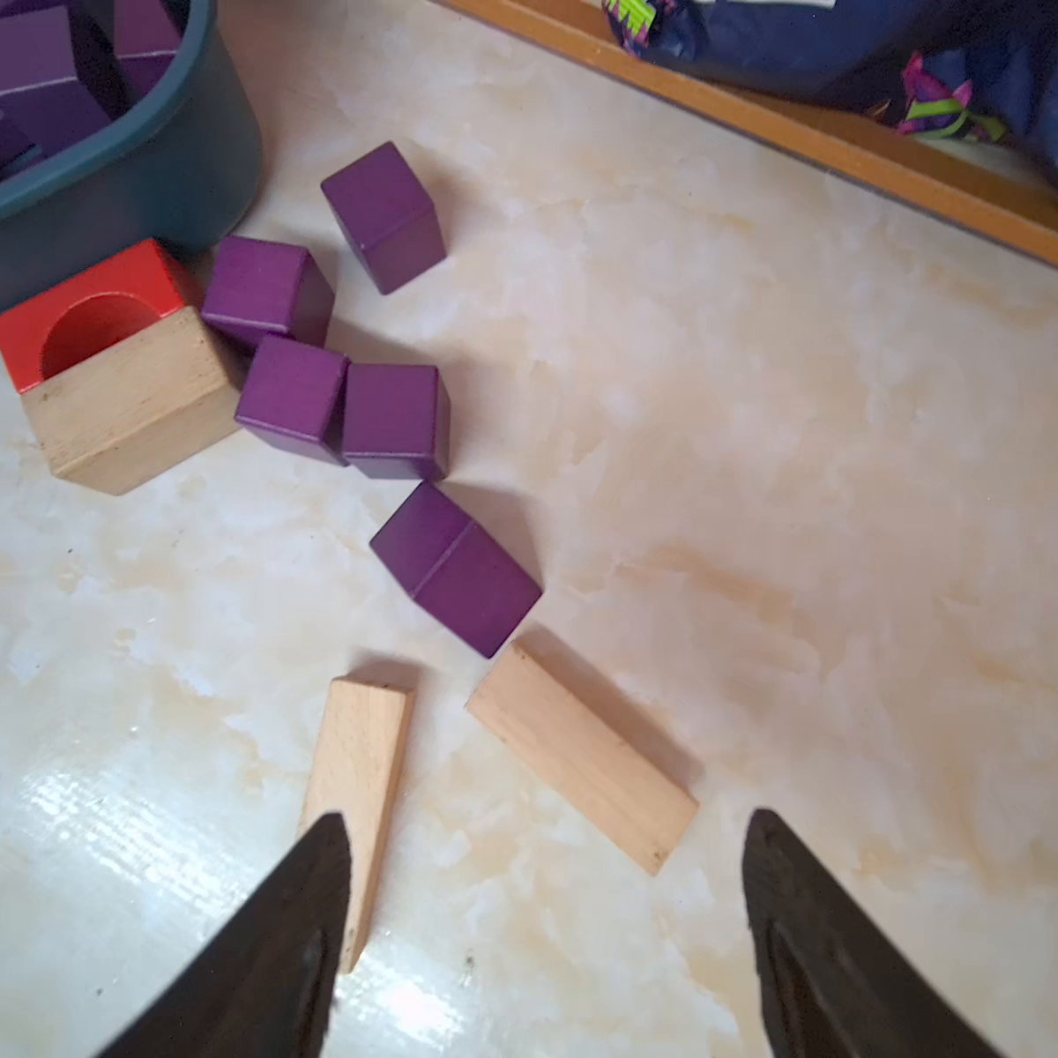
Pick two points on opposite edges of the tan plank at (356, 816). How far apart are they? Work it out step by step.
True size: about 2.7 cm
Opposite edges: (303, 805), (391, 823)
Size in the image = sqrt((391 - 303)^2 + (823 - 805)^2) = 90 px
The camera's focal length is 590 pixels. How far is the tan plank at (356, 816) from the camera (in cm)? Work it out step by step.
Depth = focal length * true size / size in the image = 590 * 2.7 / 90 = 17.7 cm
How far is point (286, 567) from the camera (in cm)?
20.7
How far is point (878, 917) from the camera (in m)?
0.192
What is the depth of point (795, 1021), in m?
0.076
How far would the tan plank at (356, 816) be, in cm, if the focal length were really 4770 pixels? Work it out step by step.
Depth = focal length * true size / size in the image = 4770 * 2.7 / 90 = 143.1 cm
